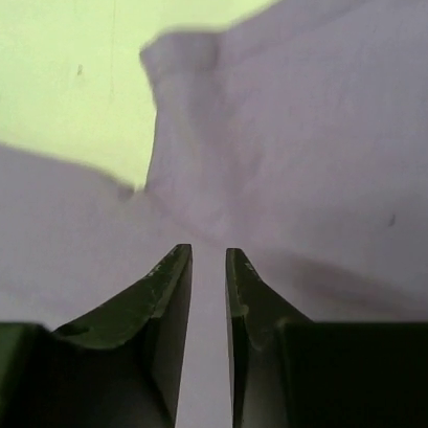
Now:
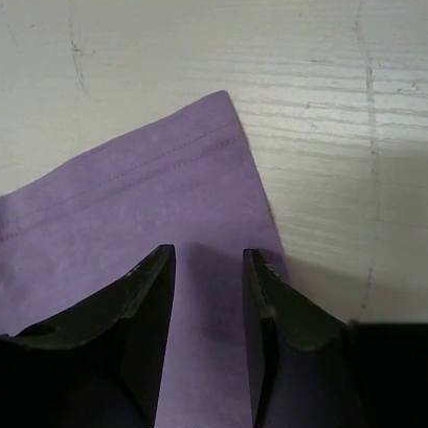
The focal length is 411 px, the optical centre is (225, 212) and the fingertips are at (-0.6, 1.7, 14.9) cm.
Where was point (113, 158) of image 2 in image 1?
out of view
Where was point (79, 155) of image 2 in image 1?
out of view
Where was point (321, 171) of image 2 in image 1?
out of view
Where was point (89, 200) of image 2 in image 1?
[308, 23]
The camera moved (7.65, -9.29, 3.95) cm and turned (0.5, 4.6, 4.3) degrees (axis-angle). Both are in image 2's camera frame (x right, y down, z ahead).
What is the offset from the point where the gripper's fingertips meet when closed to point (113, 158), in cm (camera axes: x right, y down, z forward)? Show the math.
In image 1: out of view, so can't triangulate
Depth ≈ 16.9 cm
Right of the camera = (x - centre x) * depth / focal length = (113 - 225) * 16.9 / 411 = -4.6 cm
Down from the camera = (y - centre y) * depth / focal length = (158 - 212) * 16.9 / 411 = -2.2 cm
From the fingertips = (right, down, depth) - fingertips = (-4.6, -2.2, 16.9) - (-0.6, 1.7, 14.9) = (-4.0, -3.9, 2.0) cm
Is that point where the fingertips would close? no
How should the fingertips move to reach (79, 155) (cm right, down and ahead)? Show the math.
In image 1: out of view, so can't triangulate
Depth ≈ 17.5 cm
Right of the camera = (x - centre x) * depth / focal length = (79 - 225) * 17.5 / 411 = -6.2 cm
Down from the camera = (y - centre y) * depth / focal length = (155 - 212) * 17.5 / 411 = -2.4 cm
From the fingertips = (right, down, depth) - fingertips = (-6.2, -2.4, 17.5) - (-0.6, 1.7, 14.9) = (-5.6, -4.1, 2.6) cm
Is that point where the fingertips would close? no
